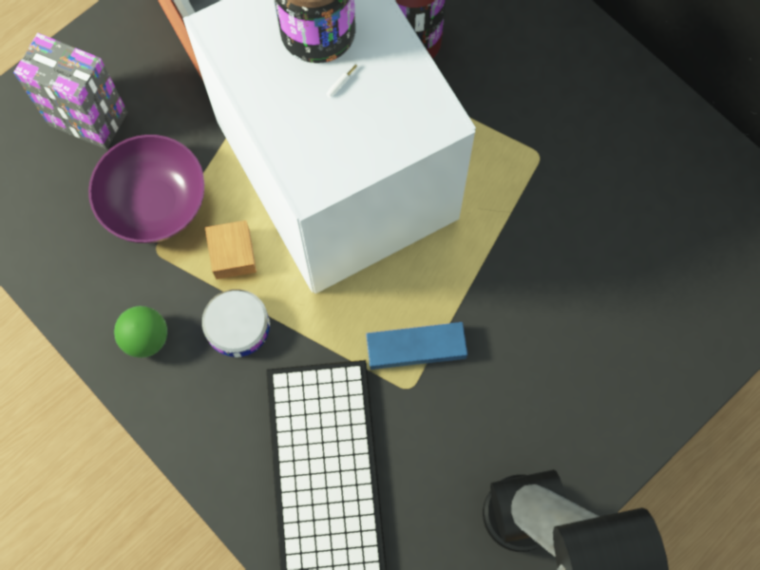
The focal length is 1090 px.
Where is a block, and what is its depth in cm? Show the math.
Pixel: (416, 346)
Endpoints: (368, 351), (465, 340)
Size in pixels = sqrt((465 - 368)^2 + (351 - 340)^2) = 98 px
Real size ≈ 12.7 cm
Depth = focal length * real size / size in pixels = 1090 * 12.7 / 98 = 141.3 cm
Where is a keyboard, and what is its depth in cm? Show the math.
Pixel: (325, 467)
Endpoints: (274, 474), (375, 464)
Size in pixels = sqrt((375 - 274)^2 + (474 - 464)^2) = 101 px
Real size ≈ 12.8 cm
Depth = focal length * real size / size in pixels = 1090 * 12.8 / 101 = 138.1 cm
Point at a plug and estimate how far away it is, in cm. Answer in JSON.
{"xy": [340, 82], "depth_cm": 123.2}
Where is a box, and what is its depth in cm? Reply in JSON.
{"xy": [71, 90], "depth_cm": 137.2}
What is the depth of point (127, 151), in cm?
148.0
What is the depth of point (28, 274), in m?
1.462
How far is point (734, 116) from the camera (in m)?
1.506
